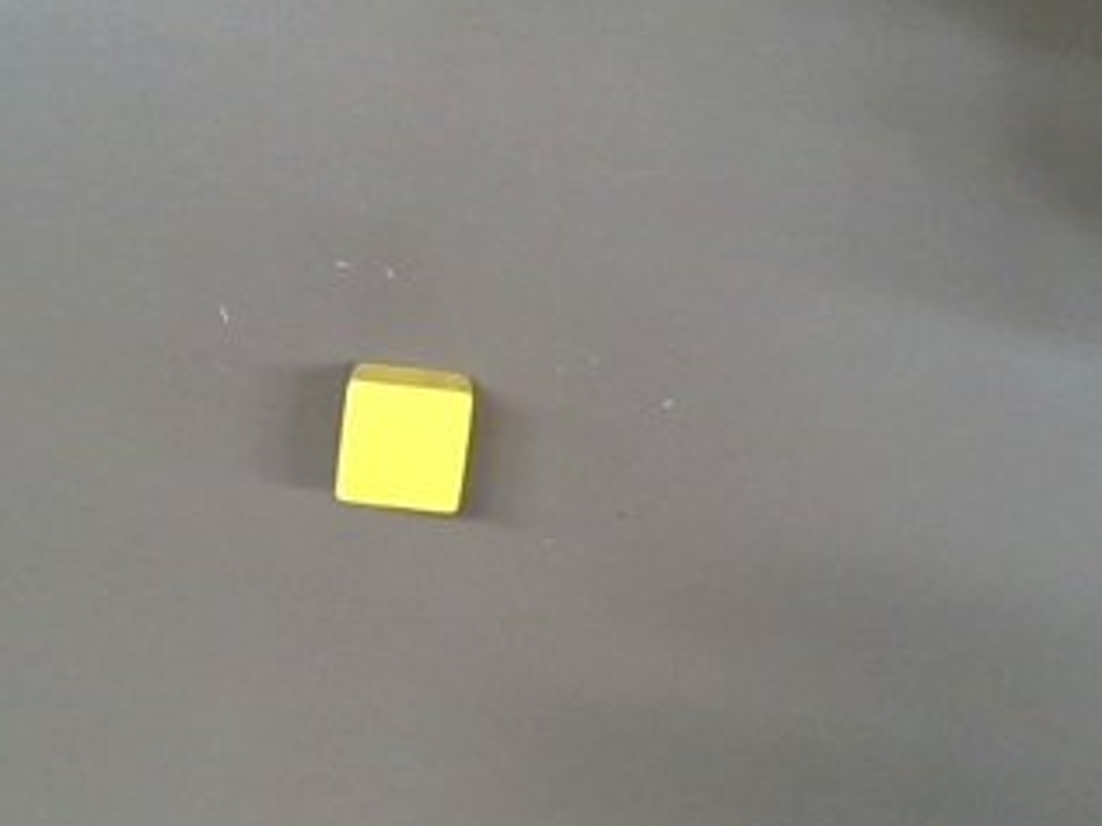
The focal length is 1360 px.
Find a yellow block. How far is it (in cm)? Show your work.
Location: (411, 414)
Opposite edges: (397, 505), (414, 369)
Apparent size = √((414 - 397)² + (505 - 369)²) = 137 px
Physical size ≈ 5.4 cm
Depth = focal length × physical size / apparent size = 1360 × 5.4 / 137 = 53.6 cm
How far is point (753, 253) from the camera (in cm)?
57.0
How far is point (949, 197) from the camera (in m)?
0.57
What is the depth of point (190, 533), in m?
0.59
